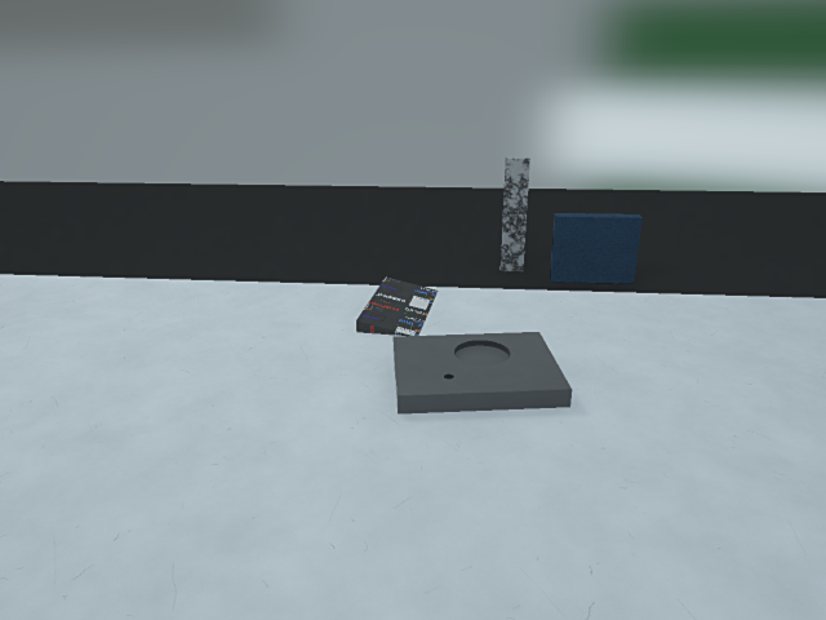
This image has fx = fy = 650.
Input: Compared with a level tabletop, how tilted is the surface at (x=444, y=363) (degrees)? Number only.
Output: 0
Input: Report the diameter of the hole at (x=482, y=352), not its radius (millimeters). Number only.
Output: 54
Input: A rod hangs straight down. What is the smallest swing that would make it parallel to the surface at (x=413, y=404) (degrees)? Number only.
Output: 0
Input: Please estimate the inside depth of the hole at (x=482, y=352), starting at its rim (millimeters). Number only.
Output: 6
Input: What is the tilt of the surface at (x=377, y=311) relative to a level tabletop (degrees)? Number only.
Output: 12
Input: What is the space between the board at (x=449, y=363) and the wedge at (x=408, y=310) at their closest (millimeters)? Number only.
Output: 35
